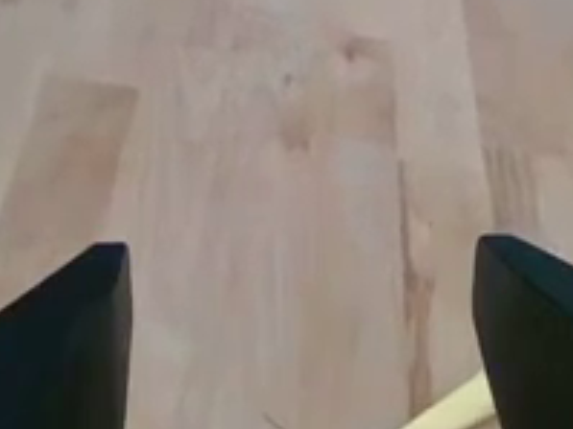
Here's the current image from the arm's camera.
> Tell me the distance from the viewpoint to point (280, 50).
I'd say 52.4 cm.
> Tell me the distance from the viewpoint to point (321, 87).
I'd say 50.8 cm.
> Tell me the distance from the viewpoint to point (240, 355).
I'd say 39.0 cm.
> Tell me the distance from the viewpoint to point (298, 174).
I'd say 46.4 cm.
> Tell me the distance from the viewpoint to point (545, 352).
I'd say 9.1 cm.
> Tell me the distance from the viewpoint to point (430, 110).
I'd say 51.4 cm.
